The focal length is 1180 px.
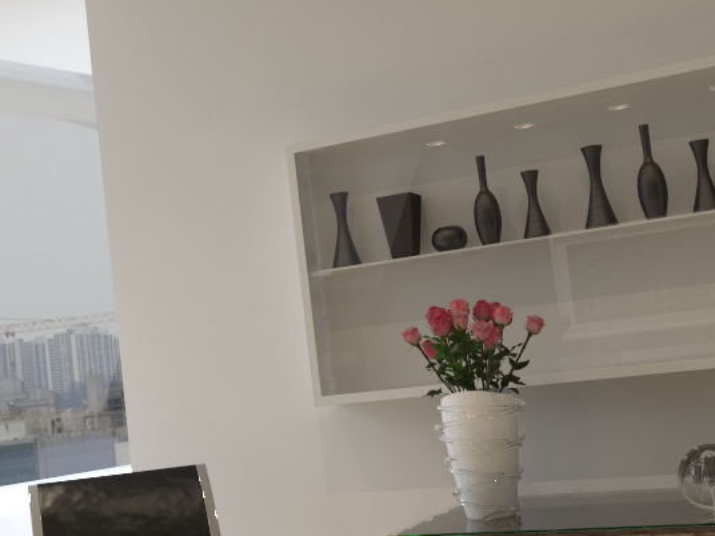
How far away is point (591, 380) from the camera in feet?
12.9

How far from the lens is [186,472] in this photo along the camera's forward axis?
162 inches

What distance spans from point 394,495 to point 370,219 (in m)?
0.97

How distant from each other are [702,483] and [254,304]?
1.82 m

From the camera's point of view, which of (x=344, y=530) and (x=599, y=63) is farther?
(x=344, y=530)

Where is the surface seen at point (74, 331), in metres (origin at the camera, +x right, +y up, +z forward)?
(-1.87, -0.42, 7.69)

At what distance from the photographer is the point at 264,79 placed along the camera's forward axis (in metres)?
4.41

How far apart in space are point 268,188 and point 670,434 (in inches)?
64.5

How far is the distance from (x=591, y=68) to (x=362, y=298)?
1059mm

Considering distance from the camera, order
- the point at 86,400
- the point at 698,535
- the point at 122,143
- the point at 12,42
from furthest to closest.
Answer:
the point at 86,400, the point at 12,42, the point at 122,143, the point at 698,535

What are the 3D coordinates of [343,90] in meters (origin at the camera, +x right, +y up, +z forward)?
(-0.05, 0.64, 4.28)

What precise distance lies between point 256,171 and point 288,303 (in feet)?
1.68

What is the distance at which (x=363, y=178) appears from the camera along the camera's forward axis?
13.3 ft

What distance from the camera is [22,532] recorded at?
269 inches

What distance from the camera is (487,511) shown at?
11.4 ft

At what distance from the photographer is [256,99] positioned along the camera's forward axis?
4.42m

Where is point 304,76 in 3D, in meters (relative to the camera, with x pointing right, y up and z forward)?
(-0.19, 0.70, 4.35)

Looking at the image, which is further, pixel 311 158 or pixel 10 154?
pixel 10 154

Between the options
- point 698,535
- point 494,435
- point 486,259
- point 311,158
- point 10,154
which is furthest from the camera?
point 10,154

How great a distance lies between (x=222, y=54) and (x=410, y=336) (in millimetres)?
1531

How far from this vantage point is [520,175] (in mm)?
3856

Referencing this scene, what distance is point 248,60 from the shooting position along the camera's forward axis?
4436 millimetres

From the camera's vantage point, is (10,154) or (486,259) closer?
(486,259)
